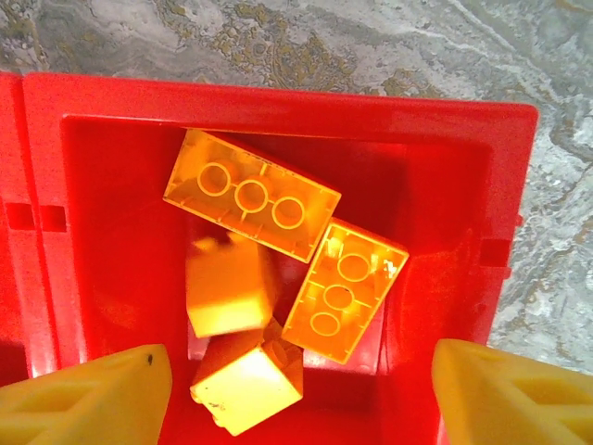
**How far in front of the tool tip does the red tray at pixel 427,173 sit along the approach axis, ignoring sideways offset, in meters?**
0.053

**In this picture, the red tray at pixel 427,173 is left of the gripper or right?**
right

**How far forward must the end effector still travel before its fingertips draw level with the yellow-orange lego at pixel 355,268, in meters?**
0.053

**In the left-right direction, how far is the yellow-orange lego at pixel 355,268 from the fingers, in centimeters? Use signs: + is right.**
2.2

